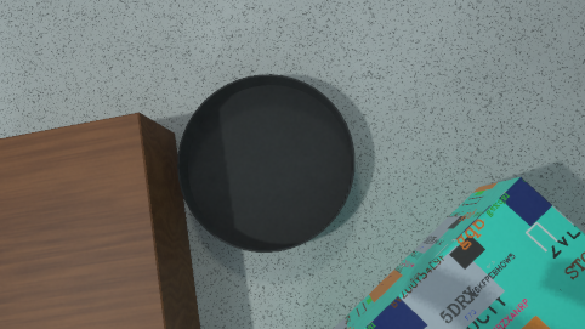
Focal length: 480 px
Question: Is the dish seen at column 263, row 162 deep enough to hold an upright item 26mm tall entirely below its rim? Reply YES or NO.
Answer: NO

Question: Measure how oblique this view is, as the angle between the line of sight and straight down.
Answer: 8°

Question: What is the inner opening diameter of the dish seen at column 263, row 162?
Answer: 96mm

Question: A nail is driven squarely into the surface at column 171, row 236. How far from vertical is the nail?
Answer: 90°

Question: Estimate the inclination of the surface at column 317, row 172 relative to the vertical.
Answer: 90°

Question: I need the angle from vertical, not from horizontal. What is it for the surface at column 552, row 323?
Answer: 90°

